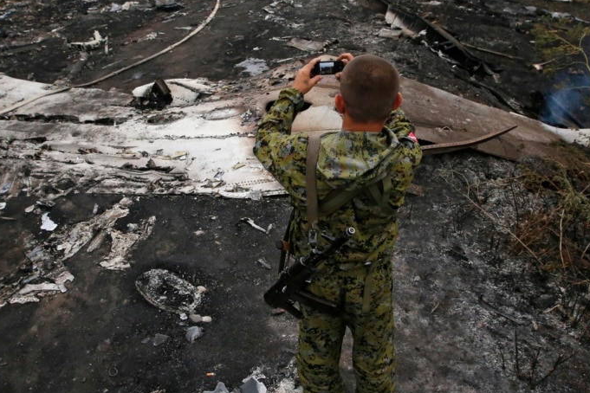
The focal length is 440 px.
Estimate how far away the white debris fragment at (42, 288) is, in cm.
301.8
